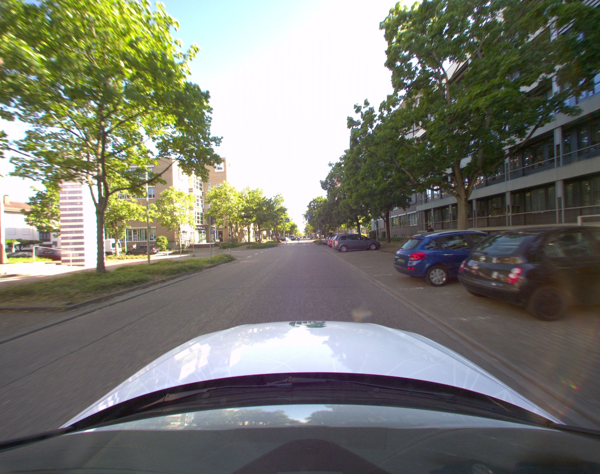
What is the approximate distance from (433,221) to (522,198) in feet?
37.7

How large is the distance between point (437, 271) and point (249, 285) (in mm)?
5697

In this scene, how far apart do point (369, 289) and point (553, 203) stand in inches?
794

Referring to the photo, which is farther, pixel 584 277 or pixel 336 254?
pixel 336 254

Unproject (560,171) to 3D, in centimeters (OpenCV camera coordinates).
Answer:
(1748, -432, 1469)

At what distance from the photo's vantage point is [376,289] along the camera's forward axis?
21.3 ft

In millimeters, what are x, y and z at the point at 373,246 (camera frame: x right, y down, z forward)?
(6710, 865, 20467)

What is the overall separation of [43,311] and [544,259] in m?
10.5

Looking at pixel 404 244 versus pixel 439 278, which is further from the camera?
pixel 404 244

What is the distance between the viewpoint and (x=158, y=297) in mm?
6616

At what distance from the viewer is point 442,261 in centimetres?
620

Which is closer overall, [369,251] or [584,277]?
[584,277]

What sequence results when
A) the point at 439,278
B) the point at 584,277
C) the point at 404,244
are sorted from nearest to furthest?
1. the point at 584,277
2. the point at 439,278
3. the point at 404,244

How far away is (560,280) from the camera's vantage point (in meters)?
3.56

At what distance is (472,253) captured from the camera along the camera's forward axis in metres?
4.81

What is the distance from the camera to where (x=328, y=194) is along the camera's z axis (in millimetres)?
36127

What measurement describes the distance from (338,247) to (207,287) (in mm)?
14366

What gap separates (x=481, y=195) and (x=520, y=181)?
3.99 m

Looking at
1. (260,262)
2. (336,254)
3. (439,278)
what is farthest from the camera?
(336,254)

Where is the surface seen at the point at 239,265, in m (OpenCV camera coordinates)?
(-3.69, 1.72, 13.71)

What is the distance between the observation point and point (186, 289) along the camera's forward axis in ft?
24.7

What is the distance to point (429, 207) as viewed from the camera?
1204 inches

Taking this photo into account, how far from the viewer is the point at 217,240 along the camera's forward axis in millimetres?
44399
